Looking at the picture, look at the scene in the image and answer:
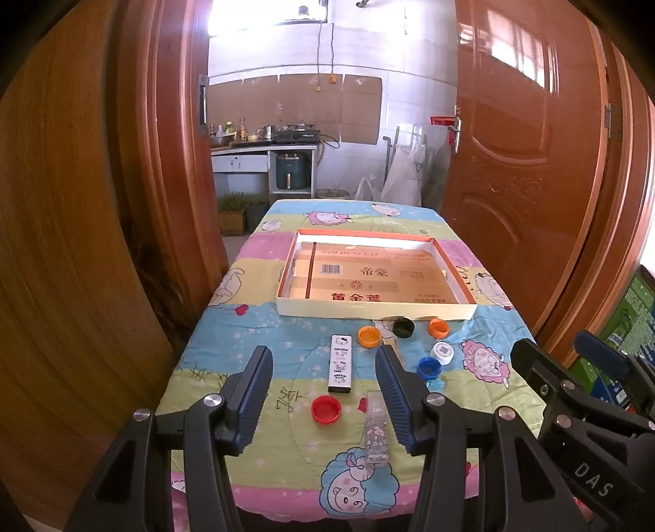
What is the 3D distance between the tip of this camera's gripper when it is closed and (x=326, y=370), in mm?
167

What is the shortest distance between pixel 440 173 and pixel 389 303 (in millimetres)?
1642

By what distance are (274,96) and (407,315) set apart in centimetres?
227.2

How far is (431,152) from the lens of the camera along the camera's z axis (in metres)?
1.573

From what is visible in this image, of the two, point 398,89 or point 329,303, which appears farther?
point 398,89

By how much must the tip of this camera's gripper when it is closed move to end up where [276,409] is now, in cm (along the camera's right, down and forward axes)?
(-5.2, 9.5, 11.0)

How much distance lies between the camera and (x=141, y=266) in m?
0.258

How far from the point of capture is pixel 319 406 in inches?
9.47

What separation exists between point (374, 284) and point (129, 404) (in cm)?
39.8

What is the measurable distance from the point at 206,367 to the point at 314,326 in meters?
0.154

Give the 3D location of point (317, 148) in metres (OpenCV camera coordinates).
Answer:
(-0.060, -0.986, 1.615)

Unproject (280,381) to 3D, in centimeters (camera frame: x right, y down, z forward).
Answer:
(-5.1, 10.8, 26.9)

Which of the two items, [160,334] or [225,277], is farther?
[225,277]

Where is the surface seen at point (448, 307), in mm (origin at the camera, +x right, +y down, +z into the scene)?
(180, 31, 336)

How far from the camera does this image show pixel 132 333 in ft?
0.689

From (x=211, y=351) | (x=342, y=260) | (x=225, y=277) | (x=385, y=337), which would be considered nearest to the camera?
(x=211, y=351)

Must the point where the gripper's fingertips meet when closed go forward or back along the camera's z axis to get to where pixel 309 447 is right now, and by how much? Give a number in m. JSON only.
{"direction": "forward", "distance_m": 0.077}

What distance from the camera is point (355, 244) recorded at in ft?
1.739

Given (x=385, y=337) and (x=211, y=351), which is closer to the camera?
(x=211, y=351)

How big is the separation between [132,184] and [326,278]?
0.332 metres

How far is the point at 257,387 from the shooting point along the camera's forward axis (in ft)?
0.303

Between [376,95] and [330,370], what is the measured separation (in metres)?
2.304

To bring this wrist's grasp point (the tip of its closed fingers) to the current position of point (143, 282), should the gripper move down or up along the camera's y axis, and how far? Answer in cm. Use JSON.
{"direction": "up", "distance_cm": 4.0}

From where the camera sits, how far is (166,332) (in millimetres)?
284

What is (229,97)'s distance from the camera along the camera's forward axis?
1703mm

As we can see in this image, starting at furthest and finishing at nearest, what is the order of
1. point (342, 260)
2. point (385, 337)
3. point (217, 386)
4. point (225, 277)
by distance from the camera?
point (342, 260) → point (225, 277) → point (385, 337) → point (217, 386)

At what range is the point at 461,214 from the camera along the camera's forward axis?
99.9cm
